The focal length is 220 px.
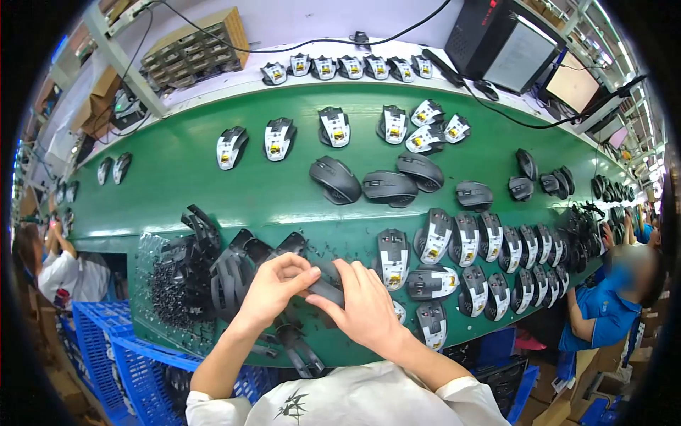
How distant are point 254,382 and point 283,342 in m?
0.245

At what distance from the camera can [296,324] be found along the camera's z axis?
14.89 inches

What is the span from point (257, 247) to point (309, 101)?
1.390 feet

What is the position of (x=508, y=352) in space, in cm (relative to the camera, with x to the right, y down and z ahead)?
(90.4, 71.8, 78.8)

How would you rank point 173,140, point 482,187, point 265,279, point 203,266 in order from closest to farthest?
point 265,279
point 203,266
point 482,187
point 173,140

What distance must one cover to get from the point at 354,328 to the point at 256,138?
1.764 feet

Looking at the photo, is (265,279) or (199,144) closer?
(265,279)

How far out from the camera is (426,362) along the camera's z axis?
0.870 ft

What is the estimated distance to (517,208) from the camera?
0.473 m

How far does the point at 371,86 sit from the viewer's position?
553mm

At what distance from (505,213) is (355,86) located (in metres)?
0.551

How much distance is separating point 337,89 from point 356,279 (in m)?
0.532

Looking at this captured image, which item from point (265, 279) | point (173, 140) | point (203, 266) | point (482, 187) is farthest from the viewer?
point (173, 140)

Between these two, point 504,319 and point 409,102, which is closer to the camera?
point 504,319

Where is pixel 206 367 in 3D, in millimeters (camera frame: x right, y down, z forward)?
(-220, 230, 235)

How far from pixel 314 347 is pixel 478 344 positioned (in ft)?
3.636

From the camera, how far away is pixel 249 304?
0.253 m

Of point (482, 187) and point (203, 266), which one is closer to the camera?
point (203, 266)

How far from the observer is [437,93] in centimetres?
56.1

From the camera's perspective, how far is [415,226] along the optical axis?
45.2 cm

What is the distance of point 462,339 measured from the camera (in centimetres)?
39.5

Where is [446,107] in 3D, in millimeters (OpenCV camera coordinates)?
(321, -363, 565)

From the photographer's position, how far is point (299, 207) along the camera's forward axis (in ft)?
1.489
